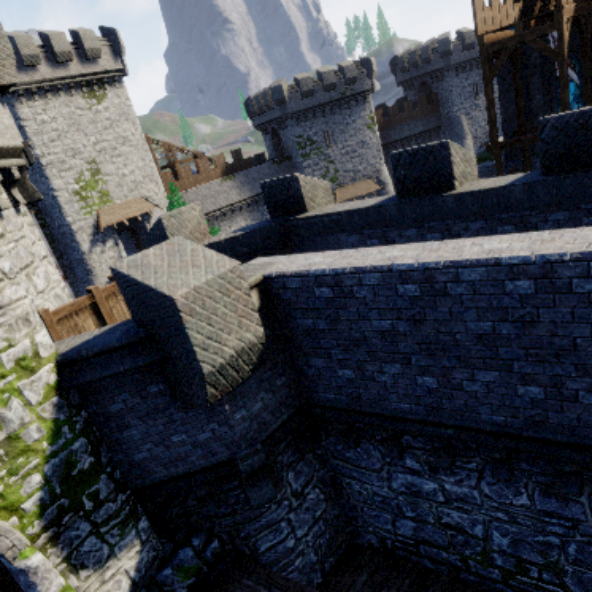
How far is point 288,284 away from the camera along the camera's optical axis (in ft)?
28.1

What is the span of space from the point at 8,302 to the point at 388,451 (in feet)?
21.8

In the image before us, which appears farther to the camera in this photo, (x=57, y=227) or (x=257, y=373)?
(x=57, y=227)

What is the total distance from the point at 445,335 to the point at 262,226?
7556 mm

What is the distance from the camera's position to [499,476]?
779cm

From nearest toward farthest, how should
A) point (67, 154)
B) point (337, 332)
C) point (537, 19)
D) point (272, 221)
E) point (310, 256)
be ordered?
point (337, 332)
point (310, 256)
point (272, 221)
point (537, 19)
point (67, 154)

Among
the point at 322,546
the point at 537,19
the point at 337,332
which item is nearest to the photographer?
the point at 337,332

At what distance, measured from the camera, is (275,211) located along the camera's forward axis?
46.1 feet

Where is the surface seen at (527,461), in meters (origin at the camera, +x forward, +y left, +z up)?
(7.59, -3.64, -2.60)

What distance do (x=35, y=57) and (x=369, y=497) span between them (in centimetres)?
4027

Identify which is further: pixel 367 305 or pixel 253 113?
pixel 253 113

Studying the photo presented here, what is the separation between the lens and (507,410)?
272 inches

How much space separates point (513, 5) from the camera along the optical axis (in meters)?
25.4

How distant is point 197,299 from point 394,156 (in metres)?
6.12

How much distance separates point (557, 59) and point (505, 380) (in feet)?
62.2

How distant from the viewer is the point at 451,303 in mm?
6804

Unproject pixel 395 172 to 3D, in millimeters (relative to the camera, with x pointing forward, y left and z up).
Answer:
(11342, -2171, 2578)

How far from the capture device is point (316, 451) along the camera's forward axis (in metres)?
10.6

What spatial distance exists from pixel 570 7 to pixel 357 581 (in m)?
22.1

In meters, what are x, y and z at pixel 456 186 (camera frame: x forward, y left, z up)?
(10.67, -3.28, 2.16)

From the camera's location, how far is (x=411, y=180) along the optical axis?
11.2 m

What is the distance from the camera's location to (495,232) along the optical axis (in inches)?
401

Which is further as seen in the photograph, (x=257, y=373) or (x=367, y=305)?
(x=257, y=373)
